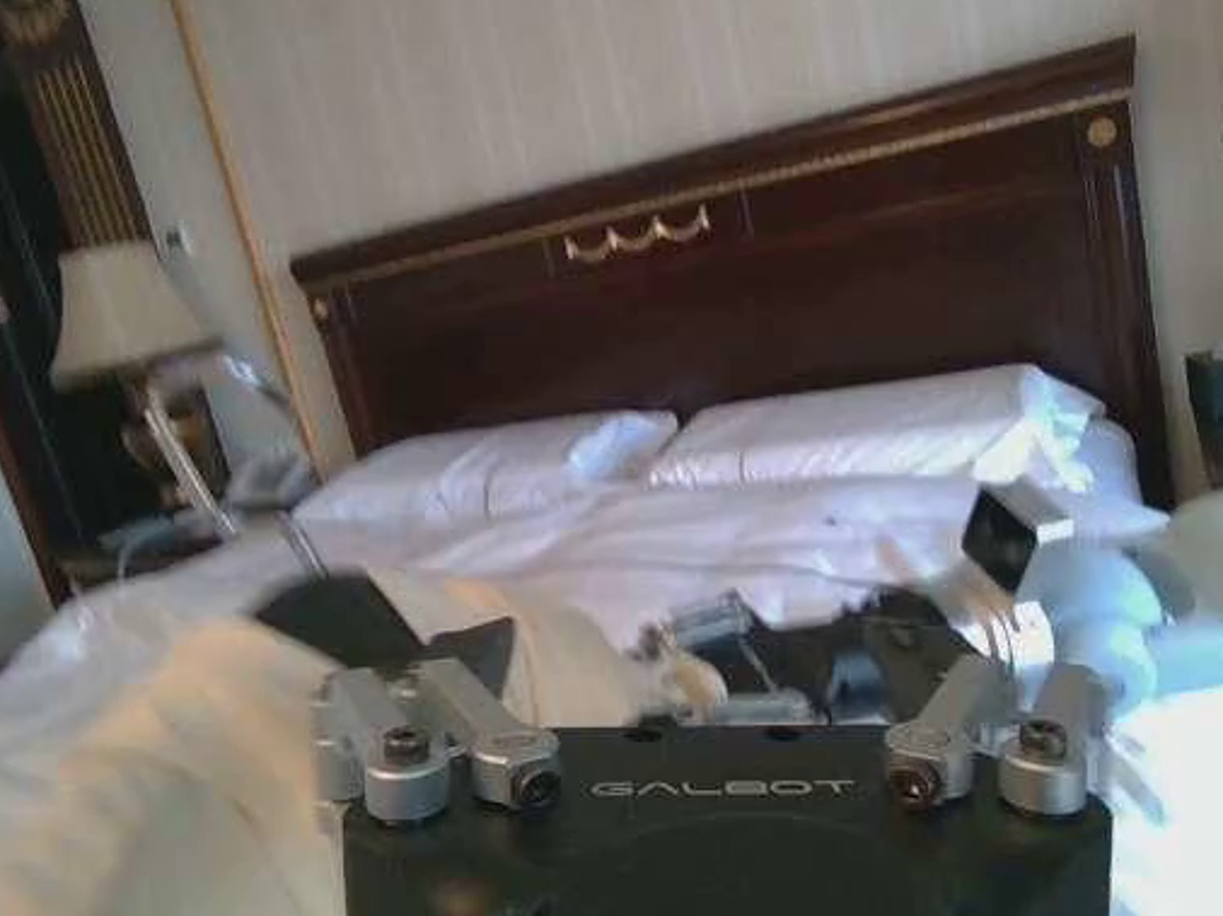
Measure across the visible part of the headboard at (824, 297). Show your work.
Real size: about 189.3 cm
Endpoints: (326, 341), (1144, 270)
Apparent size = sqrt((1144 - 326)^2 + (341 - 270)^2) = 821 px
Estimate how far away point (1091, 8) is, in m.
1.633
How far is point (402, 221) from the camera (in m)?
2.358
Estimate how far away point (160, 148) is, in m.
2.641
